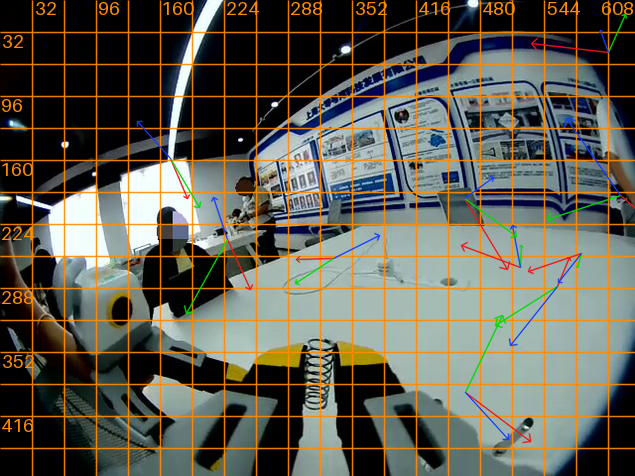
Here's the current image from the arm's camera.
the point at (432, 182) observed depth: 6.2 feet
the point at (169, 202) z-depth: 11.4 feet
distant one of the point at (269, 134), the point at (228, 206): The point at (228, 206)
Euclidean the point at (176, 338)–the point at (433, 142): 7.7 feet
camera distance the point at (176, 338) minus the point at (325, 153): -8.0 feet
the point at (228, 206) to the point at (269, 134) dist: 6.1 feet
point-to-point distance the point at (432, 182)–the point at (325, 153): 5.2 feet
